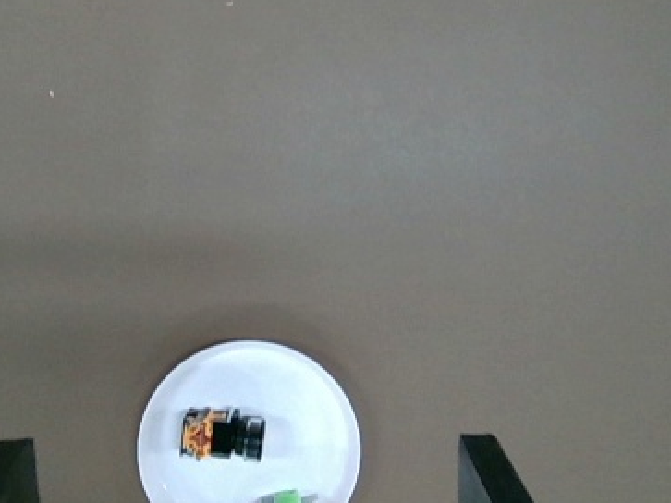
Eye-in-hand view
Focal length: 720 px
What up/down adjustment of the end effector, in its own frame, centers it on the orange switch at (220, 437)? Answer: down: 18.6 cm
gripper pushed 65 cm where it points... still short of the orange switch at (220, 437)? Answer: nope
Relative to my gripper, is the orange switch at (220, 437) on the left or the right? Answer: left
